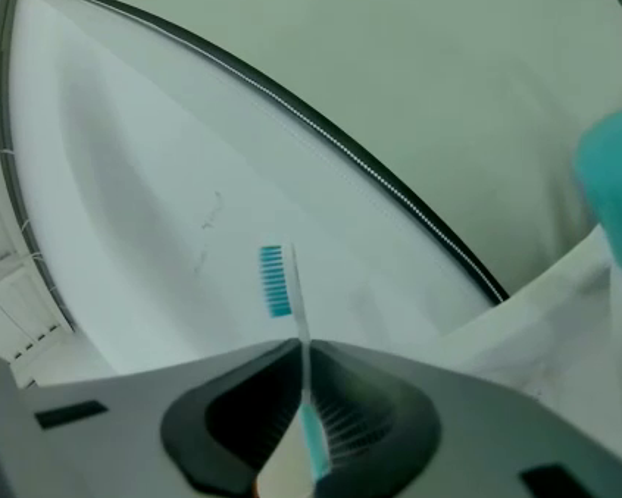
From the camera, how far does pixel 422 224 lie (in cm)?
28.8

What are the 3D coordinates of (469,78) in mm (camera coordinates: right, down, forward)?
(186, -196, 184)

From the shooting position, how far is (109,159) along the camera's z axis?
197 millimetres

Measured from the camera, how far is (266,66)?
0.254 metres

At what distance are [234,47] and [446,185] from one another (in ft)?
1.198

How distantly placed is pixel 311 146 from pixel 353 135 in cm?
5.7

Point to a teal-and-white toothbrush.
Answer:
[277,282]

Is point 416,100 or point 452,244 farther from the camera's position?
point 452,244

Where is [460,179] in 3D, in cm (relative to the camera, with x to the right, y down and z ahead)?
(19.0, -8.6, 24.3)

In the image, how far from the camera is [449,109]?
0.690 ft

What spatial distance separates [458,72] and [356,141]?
0.153 metres

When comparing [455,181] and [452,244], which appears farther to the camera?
[452,244]

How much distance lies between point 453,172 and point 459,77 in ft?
0.384

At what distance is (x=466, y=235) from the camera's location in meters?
0.270

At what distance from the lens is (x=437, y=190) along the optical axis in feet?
0.849

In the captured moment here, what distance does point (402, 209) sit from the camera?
0.943ft

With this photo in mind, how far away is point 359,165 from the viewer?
281mm
